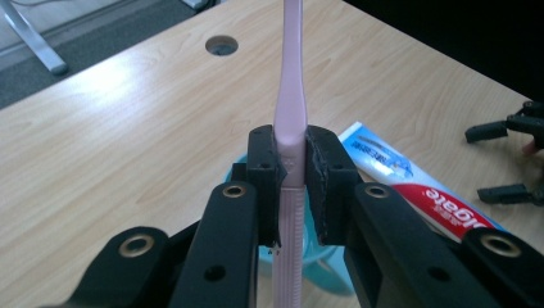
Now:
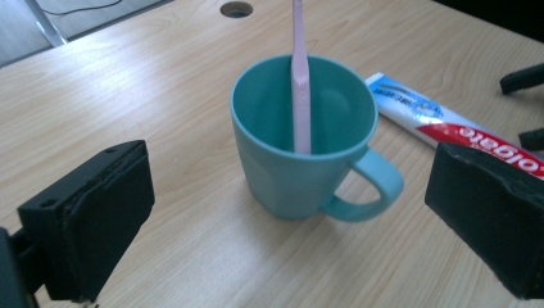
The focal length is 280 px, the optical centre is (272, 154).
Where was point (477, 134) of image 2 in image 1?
[441, 196]
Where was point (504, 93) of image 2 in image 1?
[469, 142]
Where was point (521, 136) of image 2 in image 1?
[479, 192]
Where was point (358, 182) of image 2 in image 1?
hidden
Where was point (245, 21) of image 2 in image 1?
[231, 59]
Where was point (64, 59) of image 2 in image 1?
[50, 106]
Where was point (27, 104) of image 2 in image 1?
[16, 160]
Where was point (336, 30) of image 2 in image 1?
[319, 70]
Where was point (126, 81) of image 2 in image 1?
[115, 132]
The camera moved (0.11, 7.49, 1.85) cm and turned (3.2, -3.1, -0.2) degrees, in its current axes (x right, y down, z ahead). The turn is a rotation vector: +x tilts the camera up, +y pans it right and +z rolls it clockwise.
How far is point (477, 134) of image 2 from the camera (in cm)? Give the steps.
Match in image 1: (441, 196)
Lens distortion: small
Without the rotation = (441, 196) rotated by (-3.2, 3.1, 0.2) degrees = (464, 215)
Parallax in y = 215 - 134 = 81 px
Pixels from centre = 215 - 154 = 61 px
Depth = (focal length × move down - pixels from centre × move ahead) / parallax = (280 × 7.49 - 61 × 1.85) / 81 = (2097.2 - 112.85) / 81 = 1984.35 / 81 = 24.5 cm
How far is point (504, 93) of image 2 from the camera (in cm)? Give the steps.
Match in image 1: (469, 142)
Lens distortion: small
Without the rotation = (469, 142) rotated by (-3.2, 3.1, 0.2) degrees = (492, 158)
Parallax in y = 158 - 93 = 65 px
Pixels from centre = 158 - 154 = 4 px
Depth = (focal length × move down - pixels from centre × move ahead) / parallax = (280 × 7.49 - 4 × 1.85) / 65 = (2097.2 - 7.4) / 65 = 2089.8 / 65 = 32.2 cm
